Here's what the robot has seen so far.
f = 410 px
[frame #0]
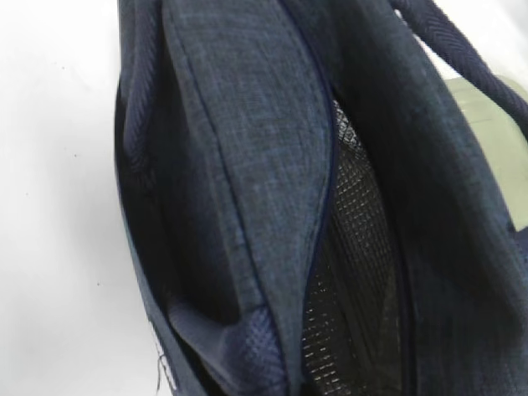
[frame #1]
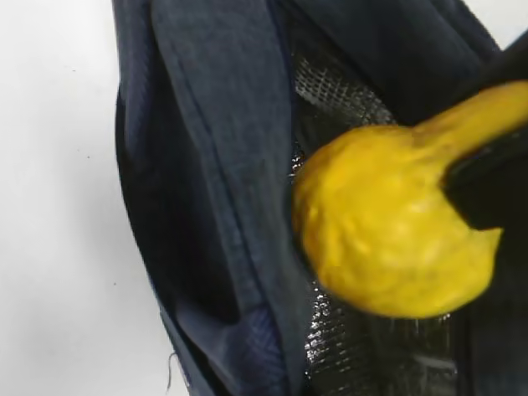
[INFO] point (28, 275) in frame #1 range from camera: 269 millimeters
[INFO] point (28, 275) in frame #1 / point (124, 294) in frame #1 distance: 62 millimeters
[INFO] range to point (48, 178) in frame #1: 273 millimeters
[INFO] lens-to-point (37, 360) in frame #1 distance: 273 millimeters
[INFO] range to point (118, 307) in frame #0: 290 millimeters
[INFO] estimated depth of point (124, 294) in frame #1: 272 millimeters
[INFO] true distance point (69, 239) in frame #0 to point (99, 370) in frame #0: 91 millimeters
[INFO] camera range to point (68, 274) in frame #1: 270 millimeters
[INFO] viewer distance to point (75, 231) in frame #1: 272 millimeters
